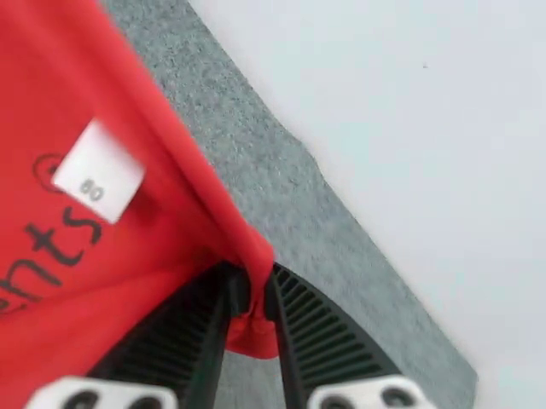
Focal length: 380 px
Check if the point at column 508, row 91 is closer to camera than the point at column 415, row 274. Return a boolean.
true

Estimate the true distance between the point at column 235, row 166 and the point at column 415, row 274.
256mm

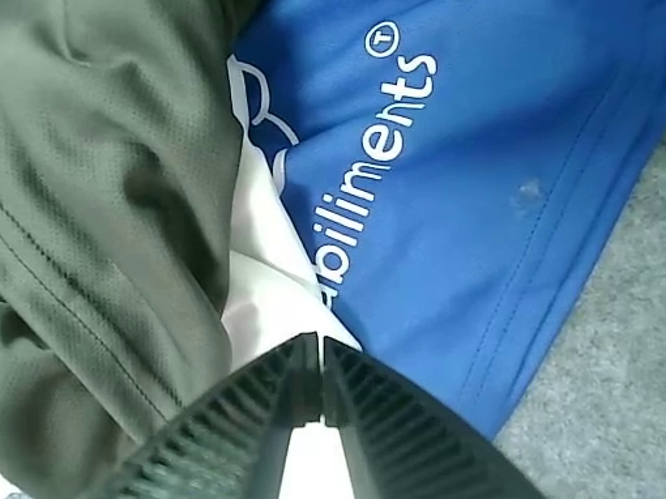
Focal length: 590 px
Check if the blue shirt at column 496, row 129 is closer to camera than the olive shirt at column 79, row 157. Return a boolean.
false

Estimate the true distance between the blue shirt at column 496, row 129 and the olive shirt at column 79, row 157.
130mm

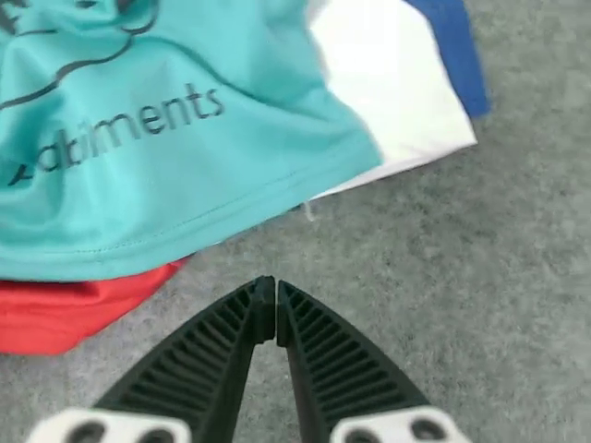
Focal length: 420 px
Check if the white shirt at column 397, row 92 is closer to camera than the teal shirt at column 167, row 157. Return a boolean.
false

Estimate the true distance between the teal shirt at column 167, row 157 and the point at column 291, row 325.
120mm

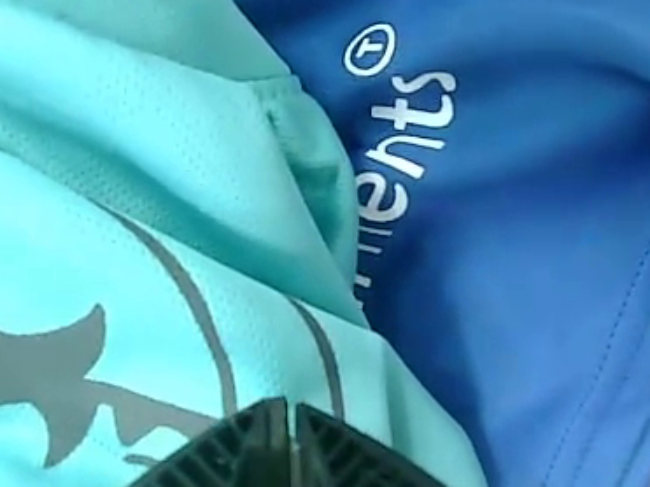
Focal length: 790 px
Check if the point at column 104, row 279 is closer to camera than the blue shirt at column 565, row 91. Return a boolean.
true

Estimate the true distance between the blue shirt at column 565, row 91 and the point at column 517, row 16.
18mm

